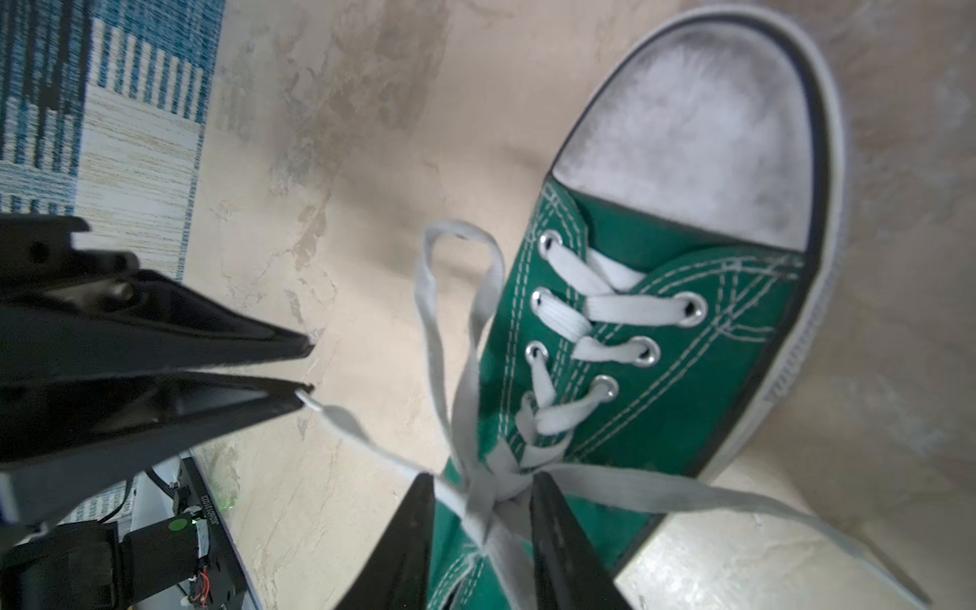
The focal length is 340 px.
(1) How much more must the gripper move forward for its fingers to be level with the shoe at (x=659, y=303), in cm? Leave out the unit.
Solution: 2.2
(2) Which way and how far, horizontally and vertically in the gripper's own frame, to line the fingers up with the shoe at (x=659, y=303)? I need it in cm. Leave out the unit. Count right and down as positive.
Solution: 5.0, -4.4
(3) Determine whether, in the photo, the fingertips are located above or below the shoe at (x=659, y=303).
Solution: below
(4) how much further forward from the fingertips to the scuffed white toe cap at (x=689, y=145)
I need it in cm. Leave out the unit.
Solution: 3.5
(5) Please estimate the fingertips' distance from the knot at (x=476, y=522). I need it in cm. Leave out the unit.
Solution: 0.8
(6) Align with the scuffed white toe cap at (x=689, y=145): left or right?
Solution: right
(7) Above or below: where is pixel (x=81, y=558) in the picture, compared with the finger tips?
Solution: below
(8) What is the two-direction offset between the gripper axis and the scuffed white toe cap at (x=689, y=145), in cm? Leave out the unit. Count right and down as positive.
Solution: 5.6, -8.1
